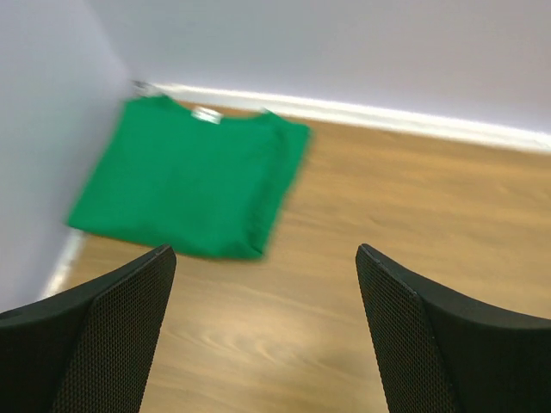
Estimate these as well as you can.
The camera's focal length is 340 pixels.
<question>Suppose you drive the end effector forward by 0.63 meters. Would you still come up short of the small white neck label? Answer yes or no.</question>
<answer>No.</answer>
<question>In this image, is the green cloth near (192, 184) less than 0.46 meters from the tips of the fingers? Answer yes or no.</question>
<answer>Yes.</answer>
<question>How far must the jaws travel forward to reach the level of the white strip near (400, 120)? Round it.</question>
<answer>0.31 meters.</answer>
